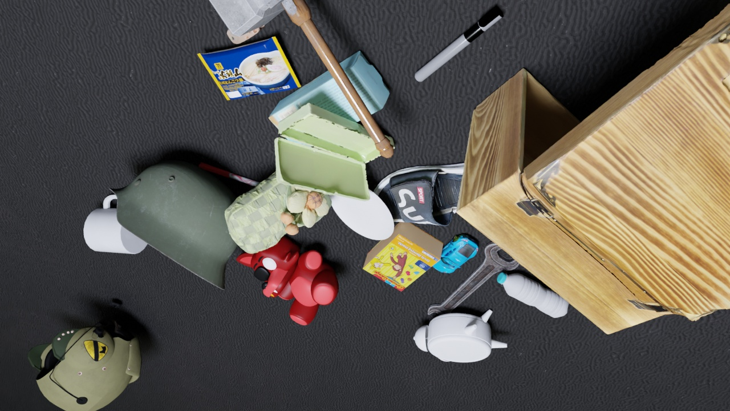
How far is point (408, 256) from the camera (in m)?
0.942
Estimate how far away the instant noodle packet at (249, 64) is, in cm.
78.1
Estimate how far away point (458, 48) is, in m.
0.678
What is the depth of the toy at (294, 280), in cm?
102.7
